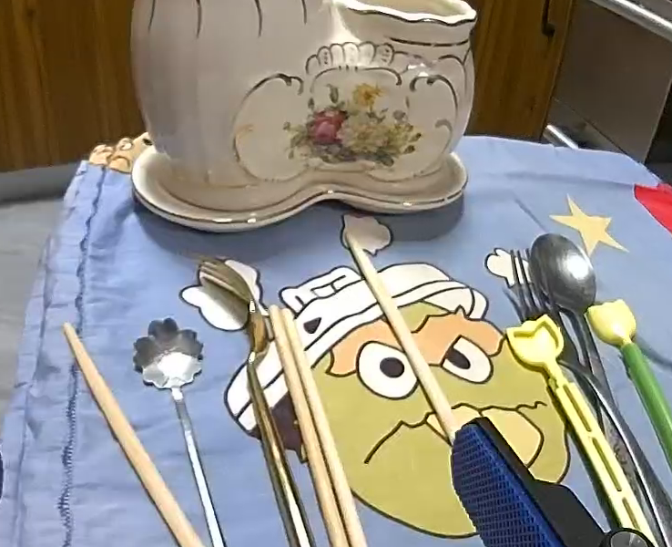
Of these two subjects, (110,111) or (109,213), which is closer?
(109,213)

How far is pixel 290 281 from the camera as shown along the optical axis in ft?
0.863

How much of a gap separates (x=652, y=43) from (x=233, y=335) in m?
0.626

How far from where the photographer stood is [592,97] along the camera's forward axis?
691 millimetres

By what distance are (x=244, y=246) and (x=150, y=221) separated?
0.051m

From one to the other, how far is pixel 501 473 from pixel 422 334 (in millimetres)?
153

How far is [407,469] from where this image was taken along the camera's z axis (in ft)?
0.639

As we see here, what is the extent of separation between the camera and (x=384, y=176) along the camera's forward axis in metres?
0.285

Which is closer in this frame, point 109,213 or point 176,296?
point 176,296

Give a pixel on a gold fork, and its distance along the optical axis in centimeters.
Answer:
(271, 444), 18.8 centimeters

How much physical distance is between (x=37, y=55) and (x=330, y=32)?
92.6 centimetres

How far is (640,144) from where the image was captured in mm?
625

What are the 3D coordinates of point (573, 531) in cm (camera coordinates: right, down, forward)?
(4.0, 4.0, 7.8)

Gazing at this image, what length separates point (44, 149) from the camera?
104.0 centimetres

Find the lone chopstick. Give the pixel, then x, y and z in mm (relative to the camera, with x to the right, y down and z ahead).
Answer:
[157,484], at (-56, 69, 167)

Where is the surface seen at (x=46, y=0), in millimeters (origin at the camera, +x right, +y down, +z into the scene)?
(-508, -510, 844)

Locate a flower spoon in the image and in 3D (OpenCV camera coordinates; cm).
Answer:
[175, 366], at (-6.2, 3.6, 21.2)

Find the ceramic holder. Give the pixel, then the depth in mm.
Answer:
[293,74], 223 mm

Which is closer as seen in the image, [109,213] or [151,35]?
[151,35]

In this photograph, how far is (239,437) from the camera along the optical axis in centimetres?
19.3

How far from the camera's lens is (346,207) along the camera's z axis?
12.31 inches
